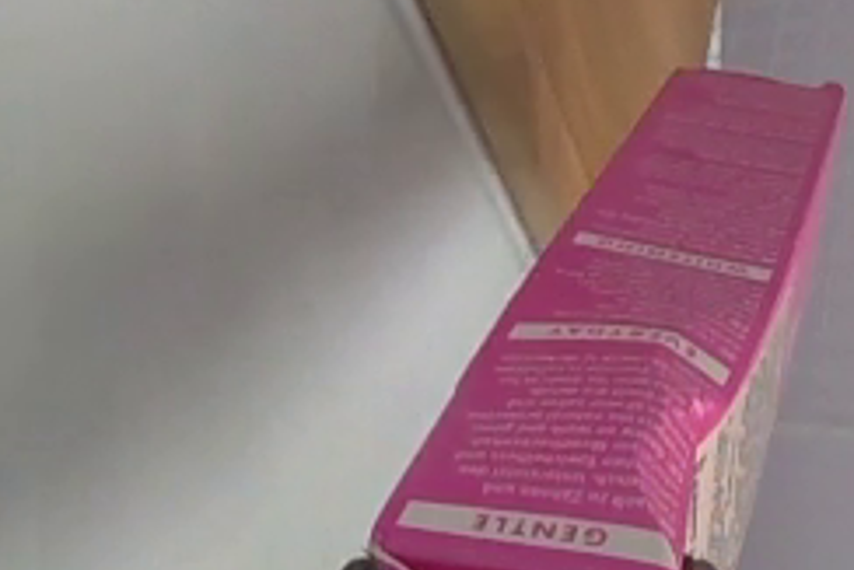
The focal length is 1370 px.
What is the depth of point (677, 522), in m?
0.14
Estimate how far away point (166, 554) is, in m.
0.18
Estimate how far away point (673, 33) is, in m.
0.37
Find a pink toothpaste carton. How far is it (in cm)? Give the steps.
Pixel: (589, 463)
Endpoints: (394, 497), (679, 568)
Size in pixels = √((679 - 394)² + (568 - 497)²) = 294 px
Physical size ≈ 2.8 cm
Distance from the camera = focal length · physical size / size in pixels = 1370 · 2.8 / 294 = 13.0 cm
